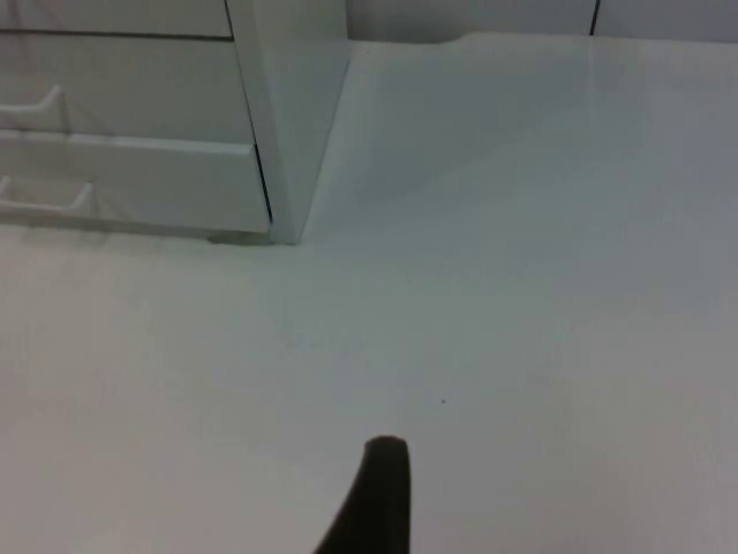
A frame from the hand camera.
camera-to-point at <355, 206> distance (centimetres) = 57.2
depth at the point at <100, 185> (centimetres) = 51.5
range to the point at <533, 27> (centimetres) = 69.0
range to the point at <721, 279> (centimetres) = 49.9
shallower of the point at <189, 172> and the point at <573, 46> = point at <189, 172>
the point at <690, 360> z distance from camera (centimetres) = 45.8
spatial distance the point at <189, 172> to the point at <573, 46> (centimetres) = 41.6
